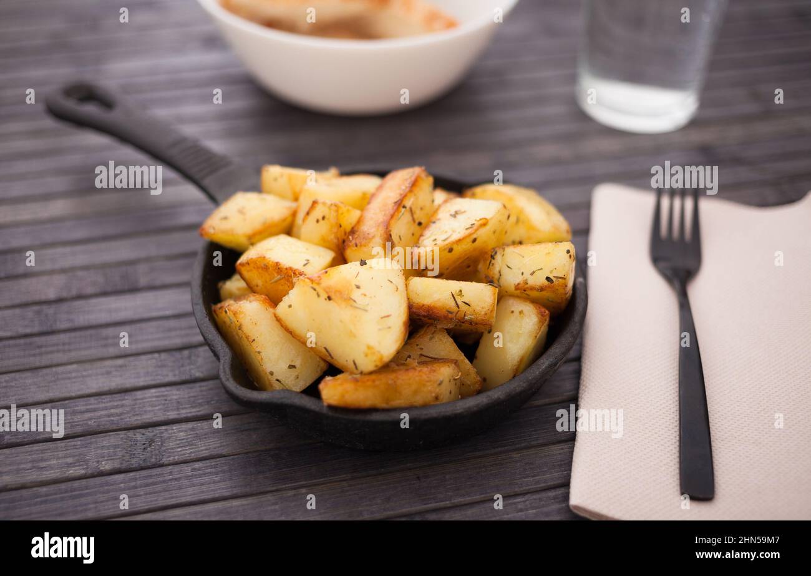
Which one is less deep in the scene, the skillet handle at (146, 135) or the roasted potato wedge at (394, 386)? The closer one is the roasted potato wedge.
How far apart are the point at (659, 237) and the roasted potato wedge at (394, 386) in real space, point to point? It's about 21.3 cm.
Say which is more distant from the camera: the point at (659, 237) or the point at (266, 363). Looks like the point at (659, 237).
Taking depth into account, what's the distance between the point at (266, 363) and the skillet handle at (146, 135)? Close to 20.9 cm.
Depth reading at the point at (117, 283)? It's 58.5 cm away.
